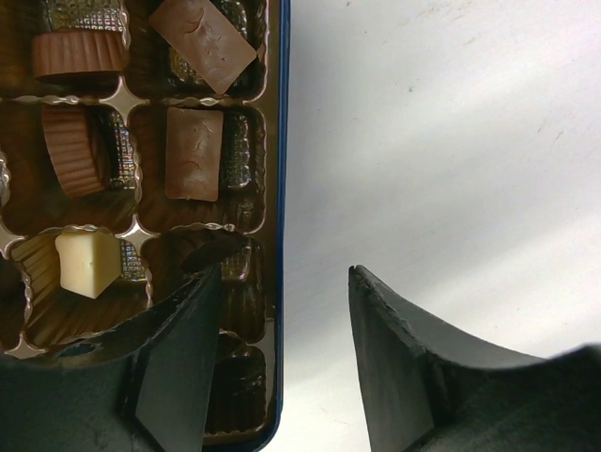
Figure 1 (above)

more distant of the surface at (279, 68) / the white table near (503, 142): white table near (503, 142)
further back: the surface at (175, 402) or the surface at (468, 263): surface at (468, 263)
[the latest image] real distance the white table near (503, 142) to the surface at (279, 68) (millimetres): 122
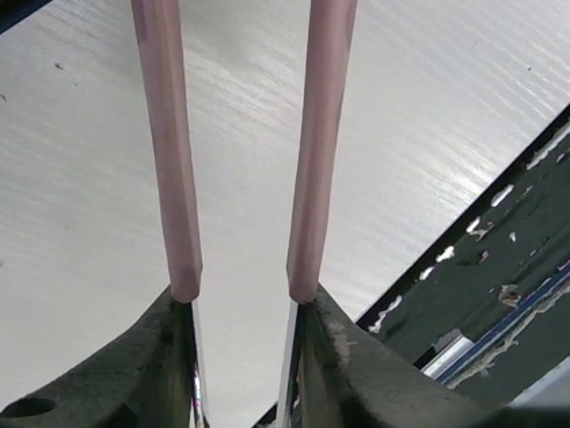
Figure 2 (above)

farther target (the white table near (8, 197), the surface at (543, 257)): surface at (543, 257)
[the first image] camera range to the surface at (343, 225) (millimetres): 198
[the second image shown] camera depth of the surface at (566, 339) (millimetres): 304
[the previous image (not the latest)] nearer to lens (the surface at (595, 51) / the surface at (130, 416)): surface at (130, 416)
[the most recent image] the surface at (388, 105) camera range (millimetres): 204
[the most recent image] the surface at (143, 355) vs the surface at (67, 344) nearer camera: surface at (143, 355)
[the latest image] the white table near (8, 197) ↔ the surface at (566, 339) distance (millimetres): 270
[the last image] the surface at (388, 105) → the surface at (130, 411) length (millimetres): 157
